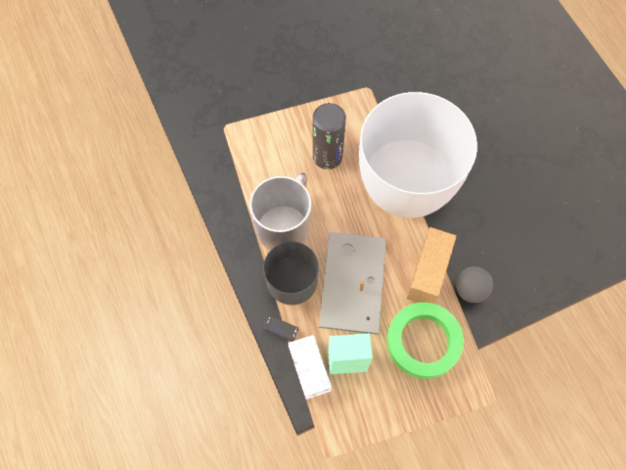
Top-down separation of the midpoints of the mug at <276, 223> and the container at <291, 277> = 9 centimeters
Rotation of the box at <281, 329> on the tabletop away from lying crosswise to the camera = 23 deg
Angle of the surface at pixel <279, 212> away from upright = 89 deg
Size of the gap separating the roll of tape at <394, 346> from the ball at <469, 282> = 3 centimeters
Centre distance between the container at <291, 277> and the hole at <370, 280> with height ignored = 13 centimeters
